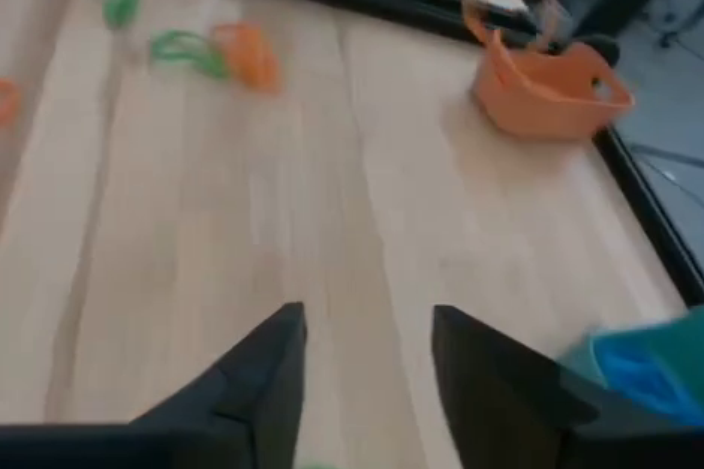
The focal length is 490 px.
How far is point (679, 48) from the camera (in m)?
3.60
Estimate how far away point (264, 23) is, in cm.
45.3
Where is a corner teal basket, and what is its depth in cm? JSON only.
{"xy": [698, 345], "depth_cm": 35.2}
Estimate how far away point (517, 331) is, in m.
0.35
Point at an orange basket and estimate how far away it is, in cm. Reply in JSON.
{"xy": [535, 99], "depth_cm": 44.3}
